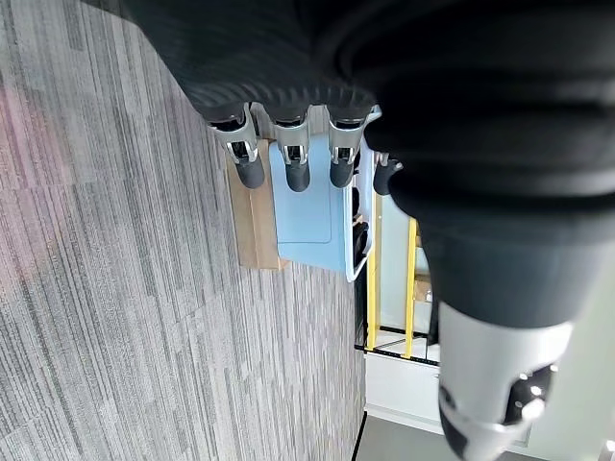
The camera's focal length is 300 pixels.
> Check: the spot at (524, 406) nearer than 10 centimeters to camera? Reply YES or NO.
YES.
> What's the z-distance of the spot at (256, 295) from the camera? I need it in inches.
Roughly 43.0 inches.
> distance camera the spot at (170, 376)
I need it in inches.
Roughly 30.9 inches.
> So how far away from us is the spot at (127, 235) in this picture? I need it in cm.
Roughly 65.0 centimeters.
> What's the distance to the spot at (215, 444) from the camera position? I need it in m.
Roughly 0.962 meters.
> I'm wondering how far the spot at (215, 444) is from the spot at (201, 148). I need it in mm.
Roughly 907 millimeters.
